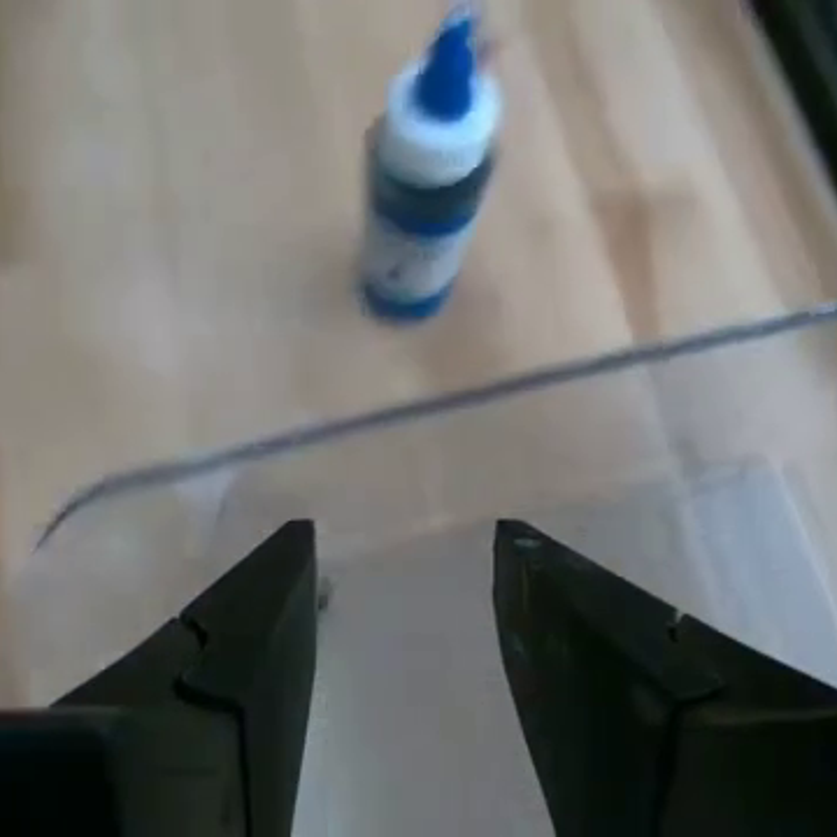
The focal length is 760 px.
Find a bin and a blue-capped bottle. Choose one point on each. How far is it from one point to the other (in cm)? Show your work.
Bin: at (700, 489), depth ≈ 25.1 cm
Blue-capped bottle: at (417, 166), depth ≈ 18.6 cm
Gap in the image plane ≈ 13.3 cm
Depth gap = 25.1 - 18.6 = 6.5 cm
Straight-line distance = √(gap in the image plane² + depth gap²) = √(13.3² + 6.5²) = 14.8 cm
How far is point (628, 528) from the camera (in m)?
0.25
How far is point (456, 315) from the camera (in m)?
0.27
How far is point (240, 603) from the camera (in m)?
0.08
